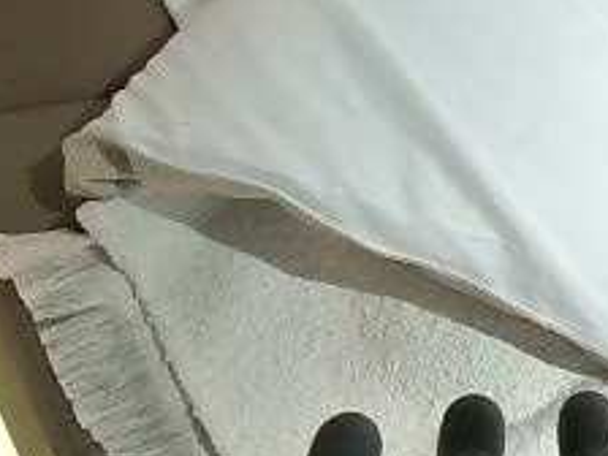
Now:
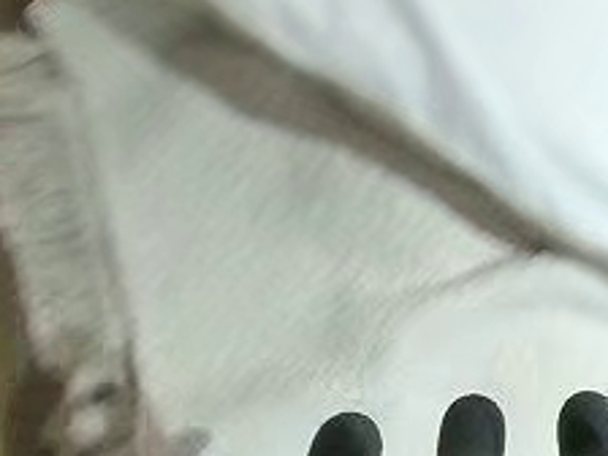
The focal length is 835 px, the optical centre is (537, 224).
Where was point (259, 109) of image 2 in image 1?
[328, 283]
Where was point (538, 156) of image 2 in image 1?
[598, 300]
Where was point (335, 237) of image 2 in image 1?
[419, 392]
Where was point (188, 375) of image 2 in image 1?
out of view
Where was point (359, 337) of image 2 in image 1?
out of view
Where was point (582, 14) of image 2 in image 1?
[605, 152]
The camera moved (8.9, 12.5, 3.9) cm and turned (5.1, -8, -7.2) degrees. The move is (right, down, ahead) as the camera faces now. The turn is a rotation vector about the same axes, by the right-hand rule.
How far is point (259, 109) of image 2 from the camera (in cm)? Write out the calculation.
Match in image 1: (328, 283)
Lens distortion: small
Corrected for the turn = (328, 283) rotated by (-5.1, 8, 7.2) degrees = (437, 337)
Shift in y = 337 - 109 = 228 px
Pixels from centre = 337 - 224 = 113 px
Depth = (focal length * move down - pixels from centre * move ahead) / shift = (835 * 12.5 - 113 * 3.9) / 228 = (10437.5 - 440.7) / 228 = 9996.8 / 228 = 43.8 cm
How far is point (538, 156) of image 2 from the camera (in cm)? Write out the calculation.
Match in image 1: (598, 300)
Lens distortion: small
Corrected for the turn = (598, 300) rotated by (-5.1, 8, 7.2) degrees = (703, 393)
Shift in y = 393 - 156 = 237 px
Pixels from centre = 393 - 224 = 169 px
Depth = (focal length * move down - pixels from centre * move ahead) / shift = (835 * 12.5 - 169 * 3.9) / 237 = (10437.5 - 659.1) / 237 = 9778.4 / 237 = 41.3 cm
